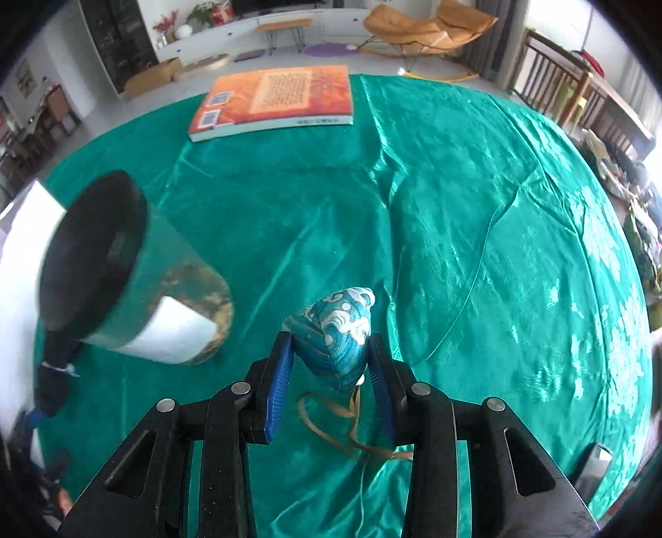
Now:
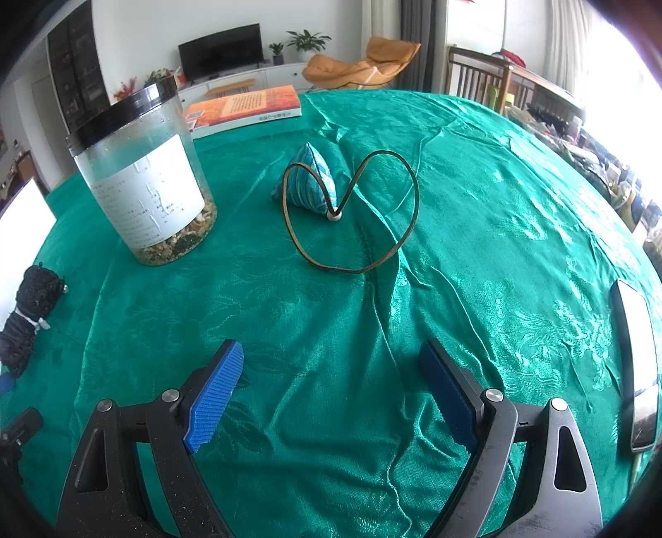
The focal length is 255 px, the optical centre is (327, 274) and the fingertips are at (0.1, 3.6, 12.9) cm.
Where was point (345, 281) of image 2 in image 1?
[346, 449]
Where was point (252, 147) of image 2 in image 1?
[283, 185]
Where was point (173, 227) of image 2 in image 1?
[188, 354]
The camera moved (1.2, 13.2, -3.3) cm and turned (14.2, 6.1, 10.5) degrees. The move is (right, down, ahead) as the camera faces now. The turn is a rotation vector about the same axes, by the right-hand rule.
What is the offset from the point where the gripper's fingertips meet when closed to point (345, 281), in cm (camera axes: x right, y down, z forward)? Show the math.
Match in image 1: (346, 449)
Lens distortion: too large to triangulate
Depth ≈ 14.2 cm
Right of the camera = (x - centre x) * depth / focal length = (345 - 327) * 14.2 / 255 = 1.0 cm
Down from the camera = (y - centre y) * depth / focal length = (281 - 274) * 14.2 / 255 = 0.4 cm
Offset = (right, down, depth) - fingertips = (1.0, 0.4, 14.2) - (0.1, 3.6, 12.9) = (0.9, -3.2, 1.3) cm
Between the fingers? no
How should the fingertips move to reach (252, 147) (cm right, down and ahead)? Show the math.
Match in image 1: (283, 185)
Lens distortion: too large to triangulate
Depth ≈ 26.1 cm
Right of the camera ≈ -8.8 cm
Down from the camera ≈ -14.8 cm
Offset = (right, down, depth) - fingertips = (-8.8, -14.8, 26.1) - (0.1, 3.6, 12.9) = (-8.9, -18.4, 13.2) cm
Between the fingers? no
